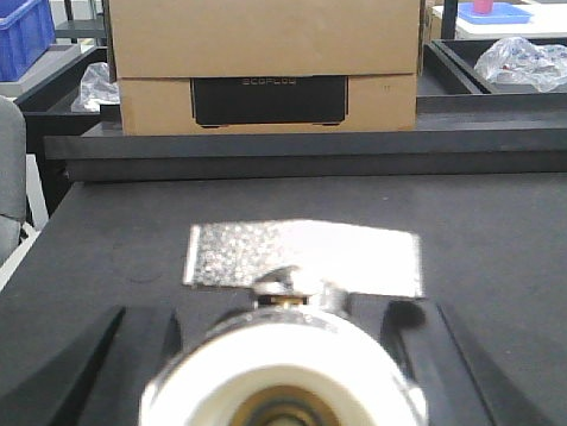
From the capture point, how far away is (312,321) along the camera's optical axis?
0.101 metres

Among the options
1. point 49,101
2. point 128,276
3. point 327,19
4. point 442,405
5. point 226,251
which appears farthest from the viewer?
point 49,101

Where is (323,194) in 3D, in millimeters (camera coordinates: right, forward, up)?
(60, 882, 28)

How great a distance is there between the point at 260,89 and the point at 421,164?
0.909 feet

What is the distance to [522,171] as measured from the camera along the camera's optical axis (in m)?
0.934

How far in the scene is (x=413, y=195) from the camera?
876 millimetres

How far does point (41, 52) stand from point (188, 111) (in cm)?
94.3

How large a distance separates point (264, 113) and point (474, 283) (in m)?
0.397

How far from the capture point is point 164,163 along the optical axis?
911mm

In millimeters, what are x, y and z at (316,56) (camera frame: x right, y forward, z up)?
(49, 863, 232)

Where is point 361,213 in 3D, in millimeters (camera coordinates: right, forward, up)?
(110, 832, -1)

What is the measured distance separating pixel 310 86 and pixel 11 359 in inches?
21.32

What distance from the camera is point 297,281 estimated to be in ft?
0.385

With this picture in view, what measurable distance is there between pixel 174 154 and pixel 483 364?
2.747 ft

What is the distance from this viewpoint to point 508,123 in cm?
108.2

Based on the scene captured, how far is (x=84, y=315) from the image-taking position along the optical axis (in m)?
0.651

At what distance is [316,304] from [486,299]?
0.608m

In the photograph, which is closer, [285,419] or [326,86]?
[285,419]

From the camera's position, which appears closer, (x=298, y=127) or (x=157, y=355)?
(x=157, y=355)

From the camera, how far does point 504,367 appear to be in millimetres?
580

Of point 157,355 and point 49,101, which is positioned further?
point 49,101

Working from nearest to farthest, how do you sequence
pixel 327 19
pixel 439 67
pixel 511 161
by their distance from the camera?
pixel 327 19 < pixel 511 161 < pixel 439 67

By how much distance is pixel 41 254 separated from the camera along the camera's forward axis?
766 millimetres
